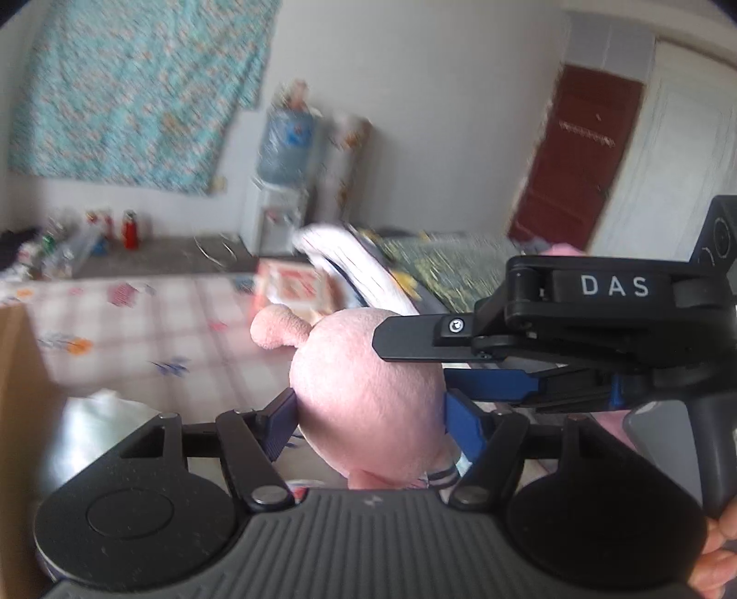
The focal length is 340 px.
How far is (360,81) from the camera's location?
157.1cm

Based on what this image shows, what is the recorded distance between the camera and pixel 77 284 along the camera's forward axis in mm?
419

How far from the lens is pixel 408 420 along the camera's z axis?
13.6cm

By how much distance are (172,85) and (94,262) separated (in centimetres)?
90.7

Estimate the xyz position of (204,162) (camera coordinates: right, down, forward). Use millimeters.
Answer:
(-830, -773, 1454)

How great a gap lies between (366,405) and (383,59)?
203.4 centimetres

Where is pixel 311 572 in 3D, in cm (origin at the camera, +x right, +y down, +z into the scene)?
(-0.9, 3.8, 4.2)

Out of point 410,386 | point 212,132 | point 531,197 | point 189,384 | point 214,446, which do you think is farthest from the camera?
point 531,197

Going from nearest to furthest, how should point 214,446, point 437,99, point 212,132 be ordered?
point 214,446, point 212,132, point 437,99

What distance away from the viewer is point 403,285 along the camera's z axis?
19.79 inches

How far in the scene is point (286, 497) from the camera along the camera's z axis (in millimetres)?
61

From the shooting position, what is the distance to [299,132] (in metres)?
1.41

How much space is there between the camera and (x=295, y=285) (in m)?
0.48

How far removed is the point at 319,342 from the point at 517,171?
2.90m

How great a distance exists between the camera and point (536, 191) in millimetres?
2471

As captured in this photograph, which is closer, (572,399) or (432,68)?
(572,399)

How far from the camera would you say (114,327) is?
0.38 m

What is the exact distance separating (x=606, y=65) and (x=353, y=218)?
7.652 ft

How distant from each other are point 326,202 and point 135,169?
1032mm

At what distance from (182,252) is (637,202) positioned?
2754mm

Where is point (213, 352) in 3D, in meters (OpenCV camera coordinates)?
(-0.197, 0.043, 0.399)

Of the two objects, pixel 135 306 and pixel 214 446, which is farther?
pixel 135 306

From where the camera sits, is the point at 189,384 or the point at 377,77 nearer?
the point at 189,384
